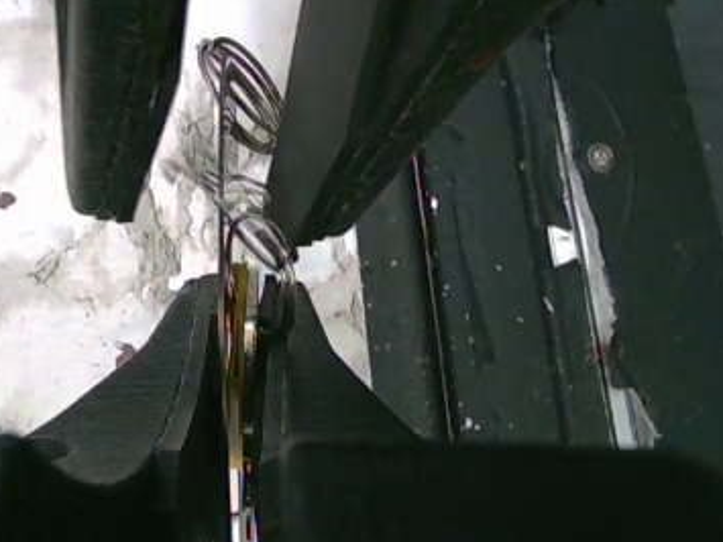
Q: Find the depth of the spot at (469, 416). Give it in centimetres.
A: Around 32.1 cm.
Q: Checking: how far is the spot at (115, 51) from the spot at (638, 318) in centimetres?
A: Around 29.9 cm.
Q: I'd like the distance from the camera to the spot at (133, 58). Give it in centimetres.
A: Around 7.1 cm.
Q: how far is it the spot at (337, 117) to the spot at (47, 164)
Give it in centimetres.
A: Around 25.2 cm.
